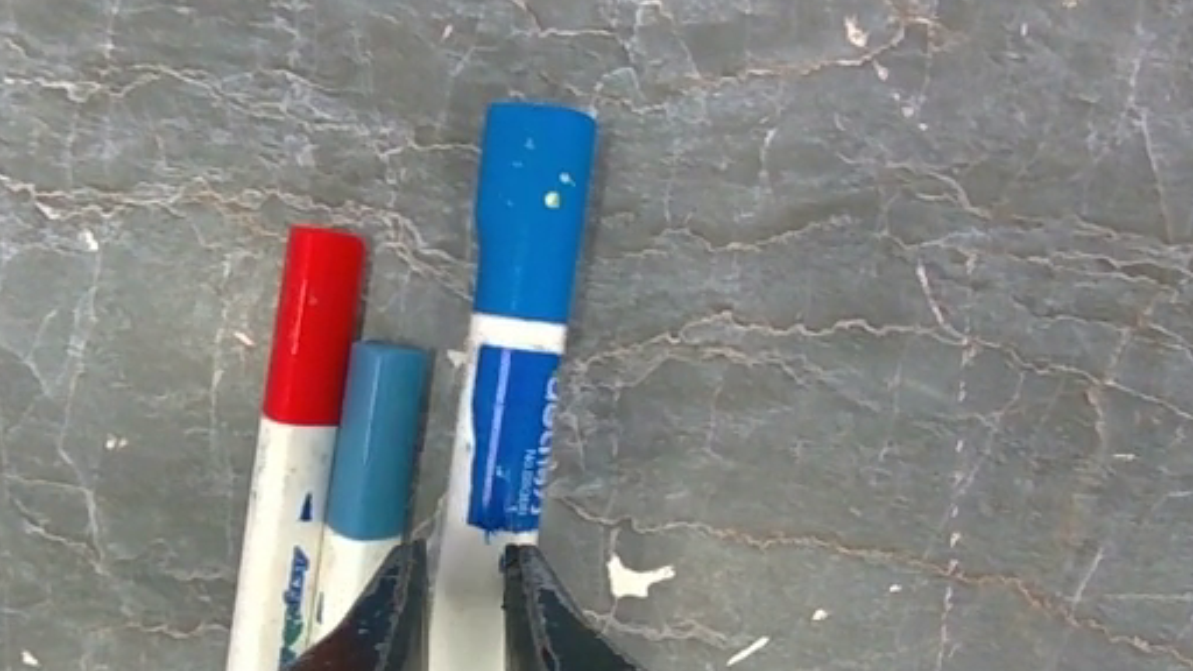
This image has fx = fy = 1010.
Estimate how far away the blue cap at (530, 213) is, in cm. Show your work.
Actual size ~ 3.1 cm
Opposite edges: (519, 318), (542, 105)
Size in the image = sqrt((542 - 519)**2 + (318 - 105)**2) = 214 px
Distance = focal length * actual size / size in the image = 1010 * 3.1 / 214 = 14.6 cm
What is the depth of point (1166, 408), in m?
0.16
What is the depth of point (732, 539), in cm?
16.5
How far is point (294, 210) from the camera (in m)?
0.16
